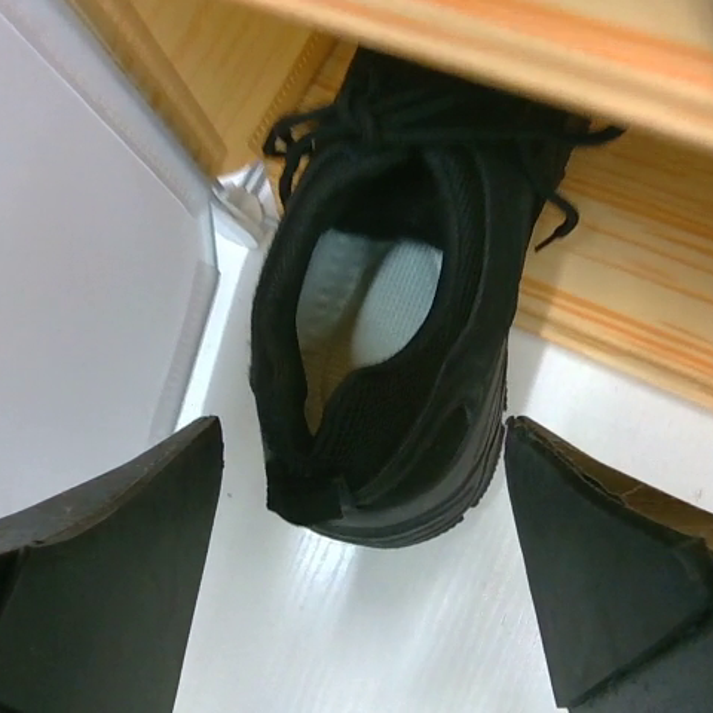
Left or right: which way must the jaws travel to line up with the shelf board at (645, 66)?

right

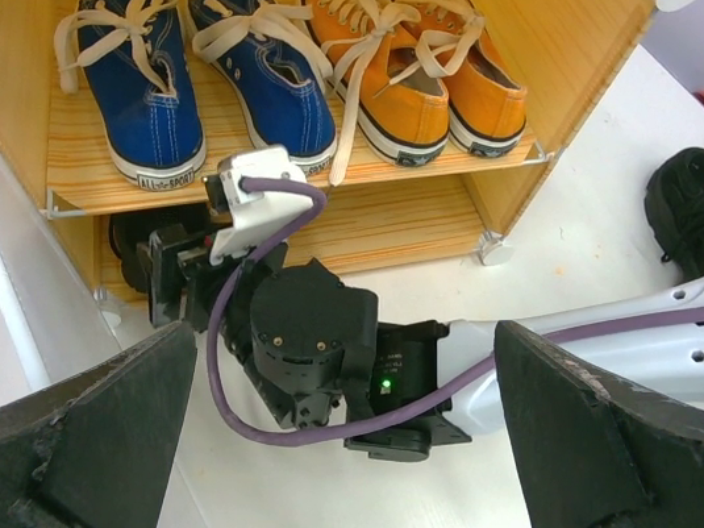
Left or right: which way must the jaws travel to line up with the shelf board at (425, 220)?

right

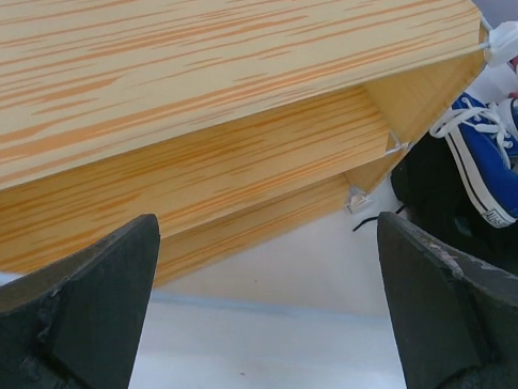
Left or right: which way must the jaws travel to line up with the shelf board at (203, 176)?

left

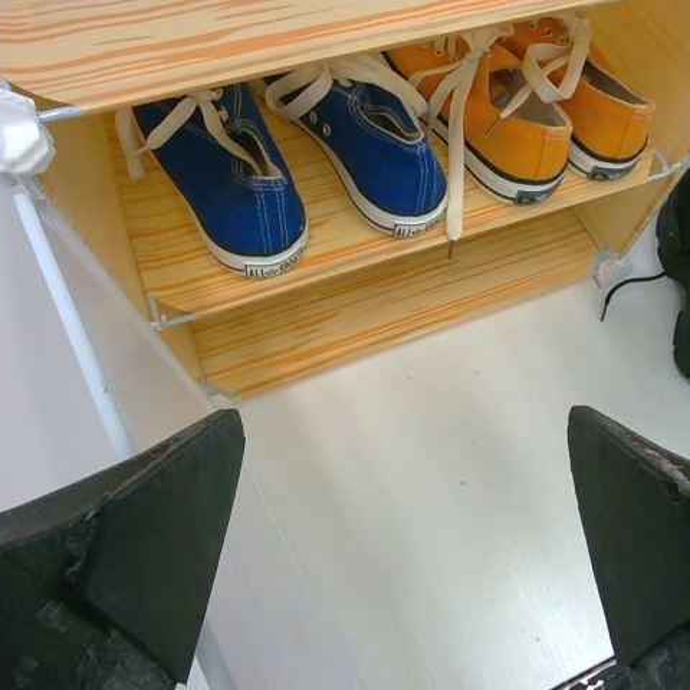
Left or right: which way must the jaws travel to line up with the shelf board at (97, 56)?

left

